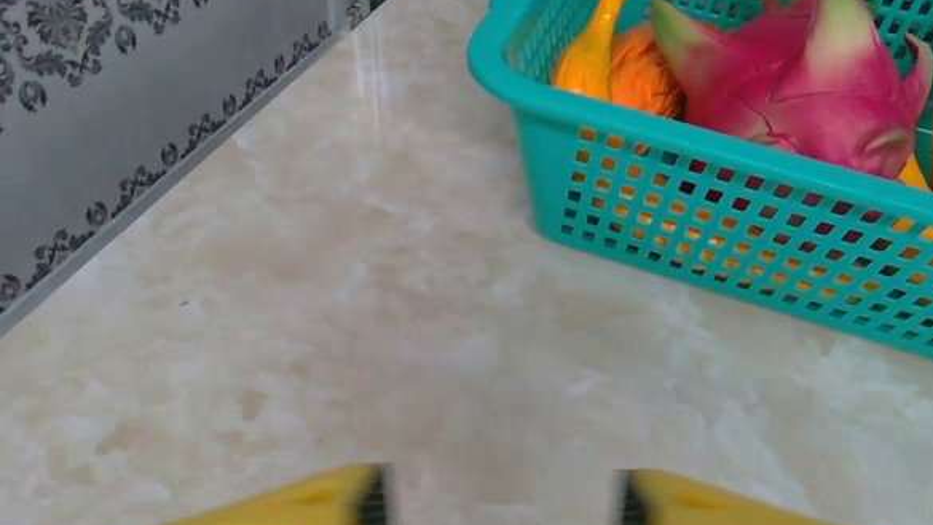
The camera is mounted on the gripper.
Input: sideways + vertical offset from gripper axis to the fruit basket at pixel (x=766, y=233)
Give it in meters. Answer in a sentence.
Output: The in-plane displacement from the gripper axis to the fruit basket at pixel (x=766, y=233) amounts to 0.104 meters right and 0.025 meters down.
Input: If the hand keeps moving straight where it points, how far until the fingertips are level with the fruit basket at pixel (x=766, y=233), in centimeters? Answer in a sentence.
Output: Measured along the approach axis, the fingertips are short of the fruit basket at pixel (x=766, y=233) by 16.2 centimeters.
